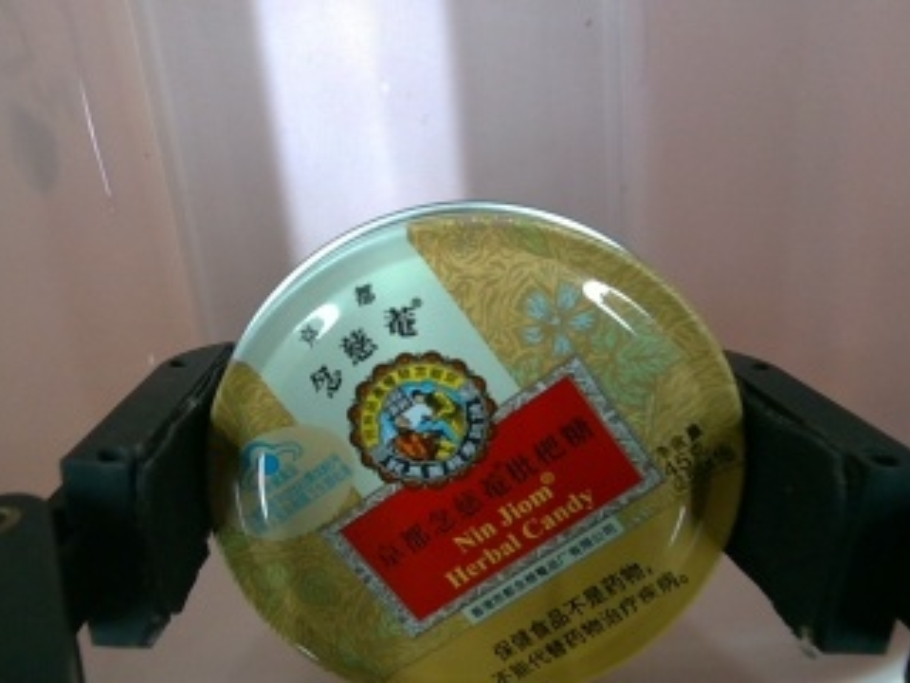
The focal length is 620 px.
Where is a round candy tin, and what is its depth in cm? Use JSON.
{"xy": [479, 439], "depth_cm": 7.3}
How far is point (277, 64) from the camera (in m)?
0.18
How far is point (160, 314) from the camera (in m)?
0.20
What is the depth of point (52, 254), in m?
0.20
